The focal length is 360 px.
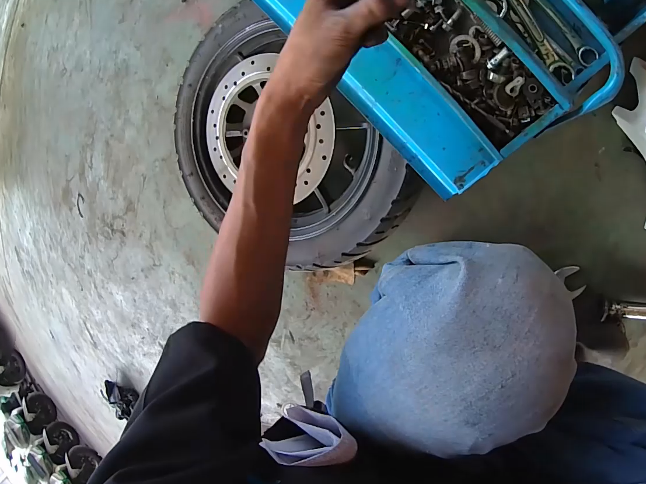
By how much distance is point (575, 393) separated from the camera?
1.161ft

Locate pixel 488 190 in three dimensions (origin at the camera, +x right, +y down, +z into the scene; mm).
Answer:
(244, -76, 492)

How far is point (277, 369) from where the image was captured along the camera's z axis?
0.804 metres

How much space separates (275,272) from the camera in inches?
13.63

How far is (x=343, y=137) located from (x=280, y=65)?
0.277 metres

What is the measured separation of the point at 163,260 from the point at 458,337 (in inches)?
32.18

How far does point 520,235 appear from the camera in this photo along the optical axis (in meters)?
0.492

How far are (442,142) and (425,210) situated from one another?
0.175 metres

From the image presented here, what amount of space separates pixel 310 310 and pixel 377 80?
456 millimetres

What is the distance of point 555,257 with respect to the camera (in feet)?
1.565

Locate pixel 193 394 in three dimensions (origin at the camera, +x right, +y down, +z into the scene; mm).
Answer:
(-107, 118, 252)

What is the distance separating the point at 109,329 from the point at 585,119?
58.85 inches

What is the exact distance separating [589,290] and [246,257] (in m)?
0.507

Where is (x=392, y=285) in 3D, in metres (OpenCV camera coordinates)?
(0.042, 0.026, 0.214)

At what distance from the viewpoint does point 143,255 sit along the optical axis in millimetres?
869

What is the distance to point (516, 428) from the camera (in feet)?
0.497

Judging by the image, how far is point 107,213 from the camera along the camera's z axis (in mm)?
894

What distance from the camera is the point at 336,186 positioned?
54.1 cm
